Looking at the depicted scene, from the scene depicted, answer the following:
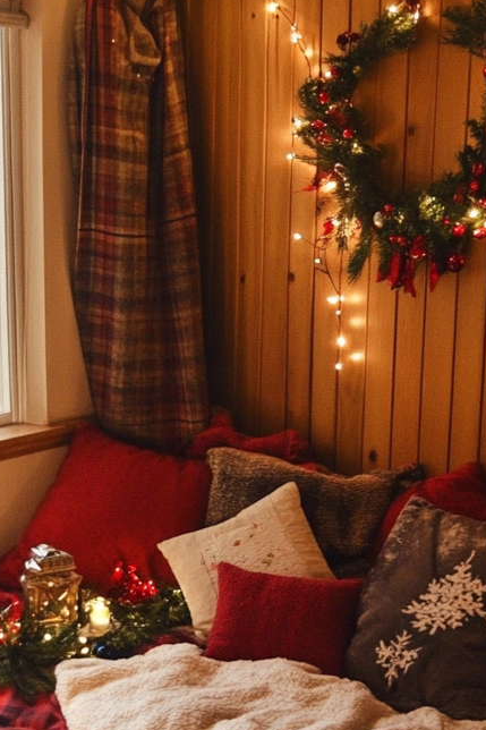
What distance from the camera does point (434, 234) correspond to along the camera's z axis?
321cm

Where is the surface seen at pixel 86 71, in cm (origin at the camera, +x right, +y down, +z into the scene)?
(-43, -81, 346)

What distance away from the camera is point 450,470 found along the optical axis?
10.9ft

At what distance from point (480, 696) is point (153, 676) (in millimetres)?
705

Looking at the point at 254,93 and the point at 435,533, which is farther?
the point at 254,93

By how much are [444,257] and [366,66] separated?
57cm

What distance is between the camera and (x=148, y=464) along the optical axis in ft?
11.4

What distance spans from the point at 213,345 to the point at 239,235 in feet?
1.19

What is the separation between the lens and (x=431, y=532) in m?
2.97

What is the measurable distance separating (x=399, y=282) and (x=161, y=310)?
784 millimetres

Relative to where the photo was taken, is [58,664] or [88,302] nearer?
[58,664]

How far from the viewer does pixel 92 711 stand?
2630 mm

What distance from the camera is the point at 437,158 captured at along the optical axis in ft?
10.7

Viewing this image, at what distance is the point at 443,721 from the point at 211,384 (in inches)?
61.3

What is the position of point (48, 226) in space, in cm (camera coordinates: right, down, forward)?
(-56, -40, 357)

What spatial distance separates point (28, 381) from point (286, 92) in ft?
3.66

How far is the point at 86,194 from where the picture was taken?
11.6 ft

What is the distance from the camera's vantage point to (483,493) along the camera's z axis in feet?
10.4

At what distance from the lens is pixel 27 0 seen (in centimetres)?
351

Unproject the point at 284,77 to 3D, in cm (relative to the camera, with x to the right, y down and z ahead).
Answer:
(12, -81, 357)

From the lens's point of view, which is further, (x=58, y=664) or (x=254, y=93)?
(x=254, y=93)
